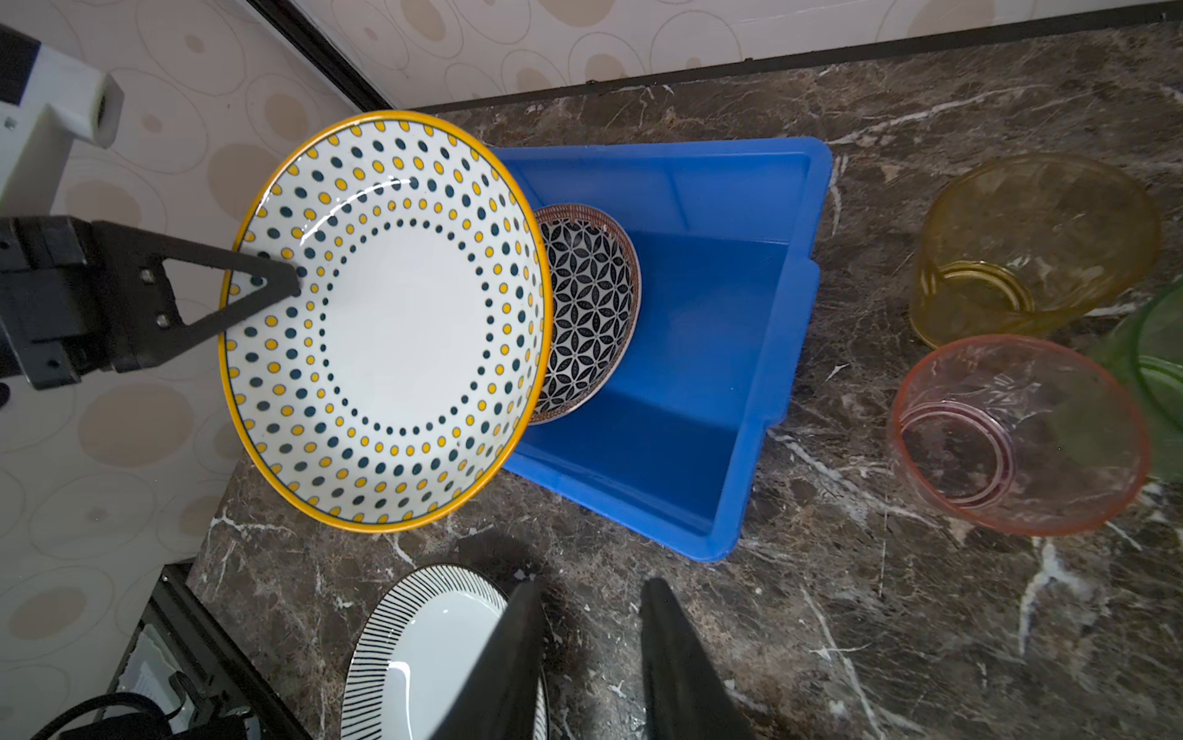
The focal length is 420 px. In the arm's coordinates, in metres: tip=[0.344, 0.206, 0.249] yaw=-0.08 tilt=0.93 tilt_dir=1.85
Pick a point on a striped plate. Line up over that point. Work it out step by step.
Striped plate: pixel (433, 620)
Going straight down, the gripper lands at: (731, 560)
Offset right in the image ≈ -0.255 m
Offset up in the image ≈ -0.046 m
Image right, in the arm's axes = (cos(yaw), sin(yaw)) = (cos(-0.08), sin(-0.08)) = (0.997, -0.080)
Image up, in the arm's axes = (-sin(yaw), cos(yaw)) = (0.080, 0.997)
Move = offset right × image right + offset up × image up = -0.255 × (0.997, -0.080) + (-0.046) × (0.080, 0.997) = (-0.258, -0.025) m
New position = tip + move = (0.344, 0.206) + (-0.258, -0.025) = (0.086, 0.181) m
Length of the move = √((-0.258)² + (-0.025)²) = 0.259 m
Lined up before the move (within 0.02 m)? 0.259 ≥ 0.02, so no
